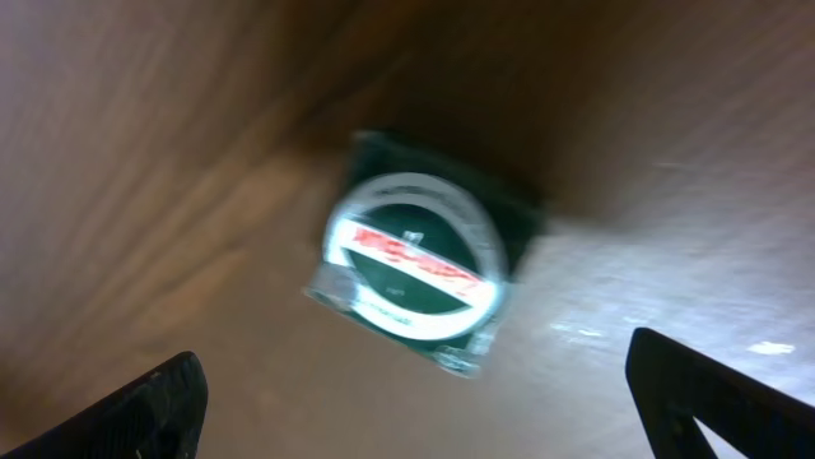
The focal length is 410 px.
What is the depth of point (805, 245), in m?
0.117
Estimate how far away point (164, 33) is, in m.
0.167
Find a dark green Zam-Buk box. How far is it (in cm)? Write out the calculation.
Position in the image: (431, 230)
Edges: (332, 213), (509, 291)
Size in the image = √((509 - 332)² + (291 - 213)²) = 193 px
True size ≈ 6.1 cm
Distance = focal length × true size / size in the image = 410 × 6.1 / 193 = 13.0 cm
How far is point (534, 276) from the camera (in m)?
0.143
